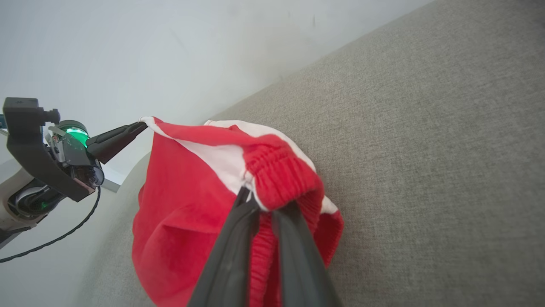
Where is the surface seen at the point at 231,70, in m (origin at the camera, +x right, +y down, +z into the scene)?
(-0.092, -0.197, 0.494)

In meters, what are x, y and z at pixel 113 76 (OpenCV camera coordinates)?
(-0.410, -0.201, 0.537)

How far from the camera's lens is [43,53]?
0.494 metres

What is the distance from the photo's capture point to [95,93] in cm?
59.6

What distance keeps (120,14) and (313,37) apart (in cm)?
39.1

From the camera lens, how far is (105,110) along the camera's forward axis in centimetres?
65.4

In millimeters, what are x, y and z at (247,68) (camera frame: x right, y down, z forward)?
(-53, -198, 484)

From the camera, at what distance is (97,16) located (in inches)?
16.16

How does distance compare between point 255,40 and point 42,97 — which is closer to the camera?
point 255,40

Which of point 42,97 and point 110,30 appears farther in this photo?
point 42,97

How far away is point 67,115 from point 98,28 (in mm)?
446

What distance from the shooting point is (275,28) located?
40.8cm

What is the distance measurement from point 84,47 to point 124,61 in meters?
0.092

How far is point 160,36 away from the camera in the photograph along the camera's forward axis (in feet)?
1.440

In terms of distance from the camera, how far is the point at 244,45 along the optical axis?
0.442m

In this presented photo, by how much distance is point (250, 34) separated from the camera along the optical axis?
422 millimetres

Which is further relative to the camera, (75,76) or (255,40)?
(75,76)

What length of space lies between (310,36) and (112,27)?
16.44 inches

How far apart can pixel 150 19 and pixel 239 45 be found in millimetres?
184

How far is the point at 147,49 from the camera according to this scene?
466mm

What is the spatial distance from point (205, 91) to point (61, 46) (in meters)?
0.348
